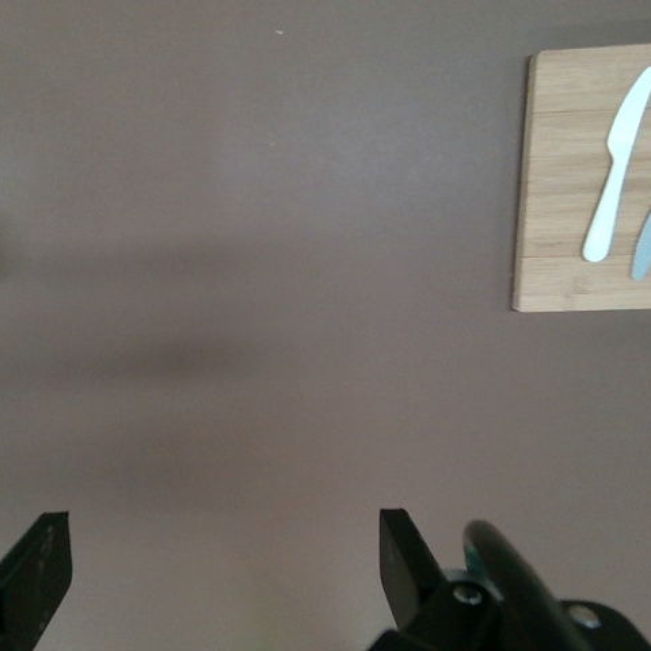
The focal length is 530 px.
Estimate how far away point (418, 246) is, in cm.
52.2
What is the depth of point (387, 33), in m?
0.477
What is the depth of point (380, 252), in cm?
52.5
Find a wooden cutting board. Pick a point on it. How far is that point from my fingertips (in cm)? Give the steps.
Where the fingertips would meet: pixel (224, 518), depth ≈ 16.4 cm
Wooden cutting board: pixel (577, 87), depth ≈ 47.1 cm
Forward = object depth − fingertip depth = 47.1 − 16.4 = 30.7 cm
Right of the fingertips ≈ 29.9 cm
Down from the fingertips ≈ -27.8 cm
Distance = √(forward² + right² + down²) = √(30.7² + 29.9² + (-27.8)²) = 51.1 cm
